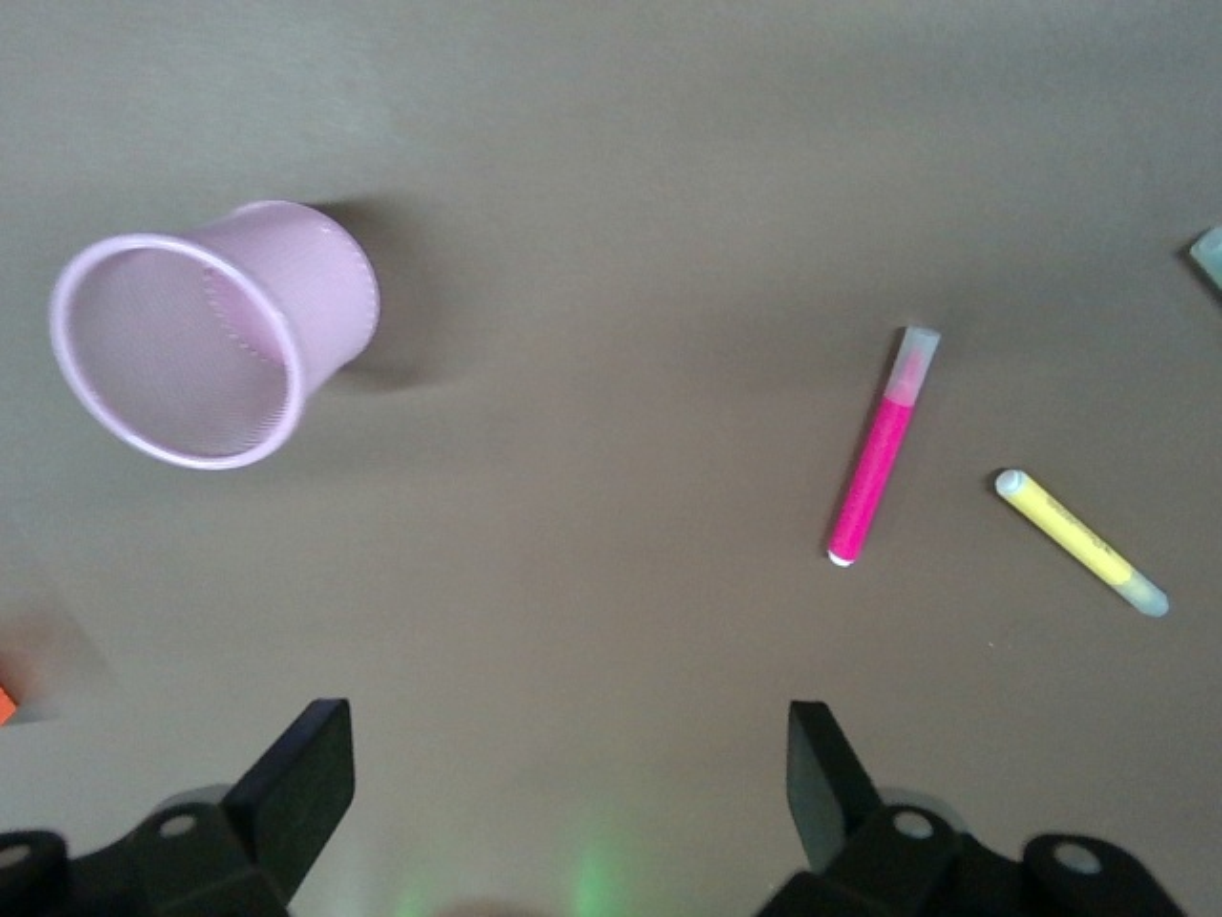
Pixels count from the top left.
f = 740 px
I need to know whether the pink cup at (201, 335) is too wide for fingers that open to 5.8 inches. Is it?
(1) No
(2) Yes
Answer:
1
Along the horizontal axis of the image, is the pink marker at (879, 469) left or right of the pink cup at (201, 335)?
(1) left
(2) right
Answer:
2
